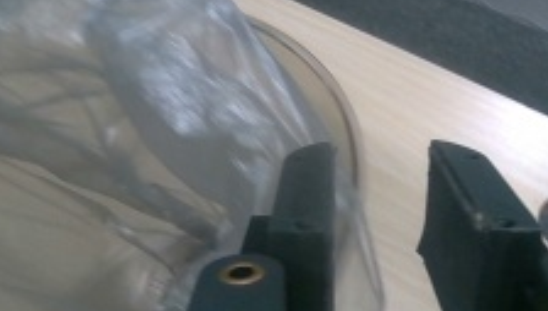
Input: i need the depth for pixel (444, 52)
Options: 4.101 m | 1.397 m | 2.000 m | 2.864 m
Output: 1.397 m
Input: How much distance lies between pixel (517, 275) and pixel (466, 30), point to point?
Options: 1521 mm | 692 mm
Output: 1521 mm
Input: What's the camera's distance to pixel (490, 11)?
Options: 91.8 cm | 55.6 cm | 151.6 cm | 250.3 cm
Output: 151.6 cm
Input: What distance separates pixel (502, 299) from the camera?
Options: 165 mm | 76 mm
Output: 76 mm
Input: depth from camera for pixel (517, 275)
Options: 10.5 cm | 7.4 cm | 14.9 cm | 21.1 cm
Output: 7.4 cm
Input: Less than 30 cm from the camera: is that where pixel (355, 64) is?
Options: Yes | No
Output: No
